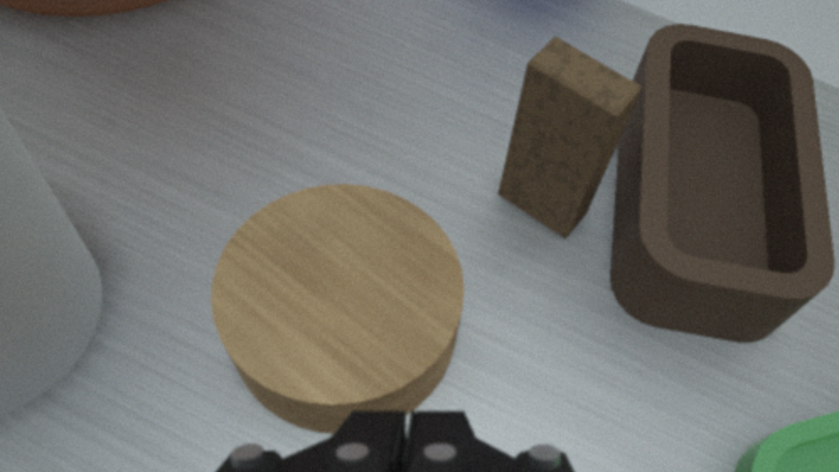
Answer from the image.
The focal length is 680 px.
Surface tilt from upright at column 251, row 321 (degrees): 90
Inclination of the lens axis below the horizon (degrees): 58
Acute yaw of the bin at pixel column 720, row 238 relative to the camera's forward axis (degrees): 8
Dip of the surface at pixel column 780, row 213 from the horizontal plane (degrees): 90
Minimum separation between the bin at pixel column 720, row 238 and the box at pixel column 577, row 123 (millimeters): 8
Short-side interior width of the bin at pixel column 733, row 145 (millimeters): 35
